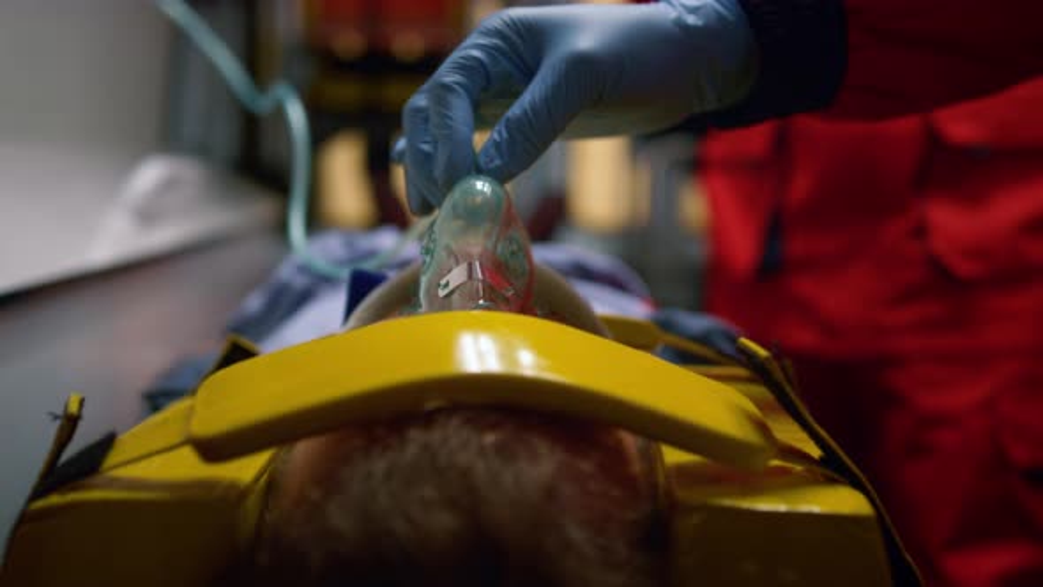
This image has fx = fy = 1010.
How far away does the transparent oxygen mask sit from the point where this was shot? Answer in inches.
19.1 in
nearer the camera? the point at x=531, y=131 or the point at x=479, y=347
the point at x=479, y=347
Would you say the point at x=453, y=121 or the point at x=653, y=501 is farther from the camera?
the point at x=453, y=121
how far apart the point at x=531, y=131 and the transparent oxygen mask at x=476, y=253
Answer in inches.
4.4 in
